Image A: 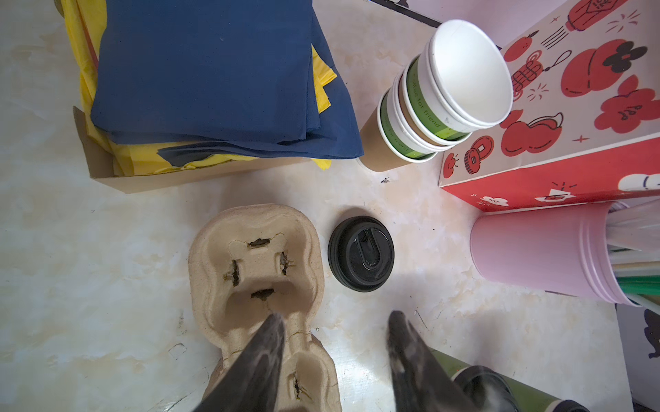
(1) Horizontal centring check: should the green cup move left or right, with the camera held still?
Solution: left
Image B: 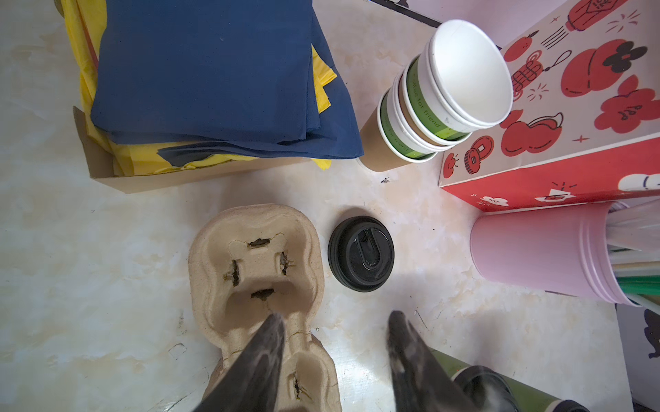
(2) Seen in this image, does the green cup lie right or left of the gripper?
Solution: right
